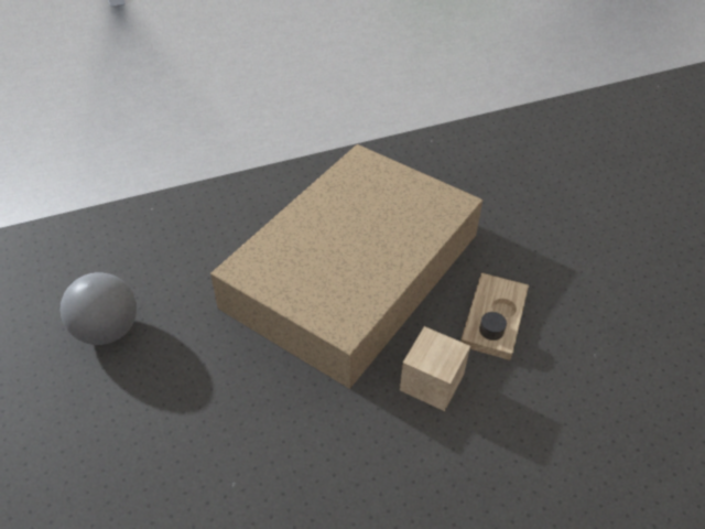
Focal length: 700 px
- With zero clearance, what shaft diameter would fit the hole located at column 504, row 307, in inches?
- About 0.9 inches
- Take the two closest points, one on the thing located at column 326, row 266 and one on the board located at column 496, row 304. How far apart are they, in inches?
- About 1.3 inches
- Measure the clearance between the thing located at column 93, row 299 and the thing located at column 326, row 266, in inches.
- About 2.8 inches
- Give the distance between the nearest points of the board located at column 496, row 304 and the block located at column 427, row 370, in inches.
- About 1.1 inches
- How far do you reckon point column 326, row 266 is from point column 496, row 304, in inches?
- About 6.9 inches
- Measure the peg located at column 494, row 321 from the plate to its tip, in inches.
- About 0.5 inches
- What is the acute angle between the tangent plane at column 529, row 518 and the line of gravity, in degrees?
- About 90 degrees
